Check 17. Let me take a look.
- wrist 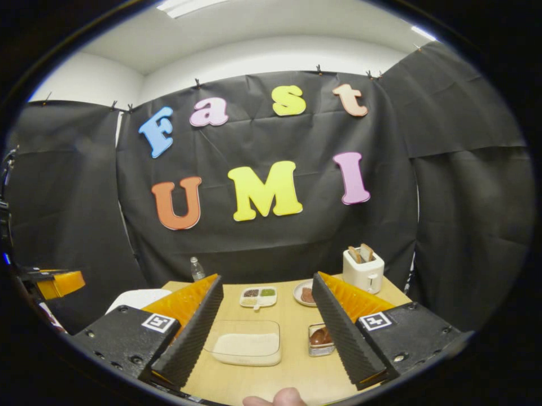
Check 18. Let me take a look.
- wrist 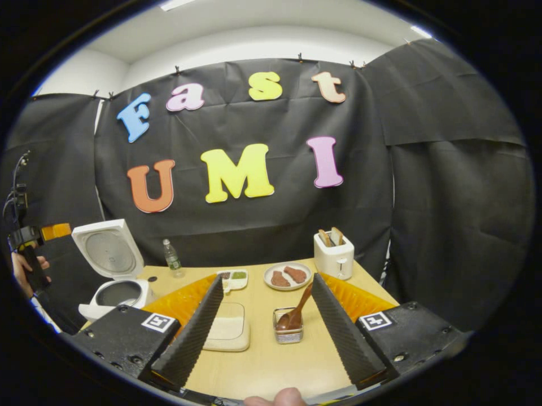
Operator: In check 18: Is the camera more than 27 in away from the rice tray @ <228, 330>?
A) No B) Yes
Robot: A
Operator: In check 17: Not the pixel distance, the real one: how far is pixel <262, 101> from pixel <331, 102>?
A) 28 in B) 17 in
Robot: B
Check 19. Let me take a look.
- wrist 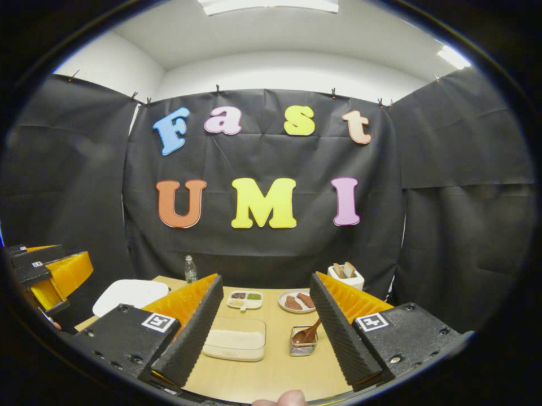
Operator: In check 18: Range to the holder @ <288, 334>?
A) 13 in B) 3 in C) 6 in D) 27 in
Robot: A
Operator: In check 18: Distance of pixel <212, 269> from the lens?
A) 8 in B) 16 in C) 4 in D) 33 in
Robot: D
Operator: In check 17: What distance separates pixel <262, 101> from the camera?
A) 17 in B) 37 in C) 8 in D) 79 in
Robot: B
